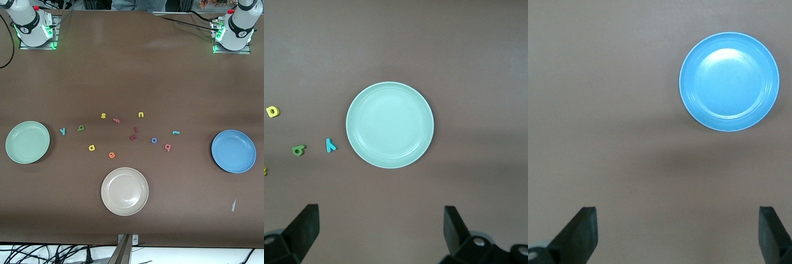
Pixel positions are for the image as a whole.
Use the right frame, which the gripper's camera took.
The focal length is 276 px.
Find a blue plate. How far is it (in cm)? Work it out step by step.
Location: (730, 81)
Opposite edges: (678, 82), (779, 82)
Size in pixels = 779 - 678 = 101 px
Real size ≈ 19.9 cm
Depth = focal length · real size / size in pixels = 276 · 19.9 / 101 = 54.4 cm
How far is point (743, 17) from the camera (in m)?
0.546
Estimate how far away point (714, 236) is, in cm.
62.2
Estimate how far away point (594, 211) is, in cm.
15.8
